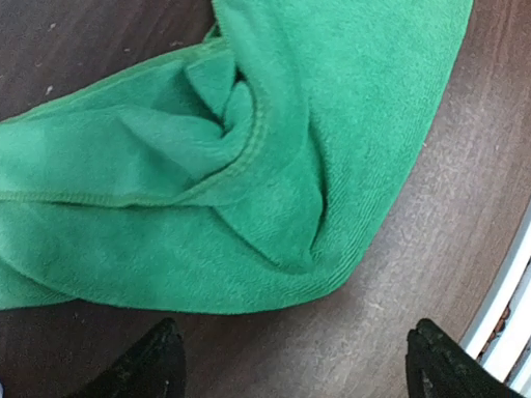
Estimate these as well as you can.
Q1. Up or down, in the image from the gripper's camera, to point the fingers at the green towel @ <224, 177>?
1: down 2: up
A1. 2

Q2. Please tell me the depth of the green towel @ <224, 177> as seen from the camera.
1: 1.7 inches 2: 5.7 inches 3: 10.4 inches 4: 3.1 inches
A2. 2

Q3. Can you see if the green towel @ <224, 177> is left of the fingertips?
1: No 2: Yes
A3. 2

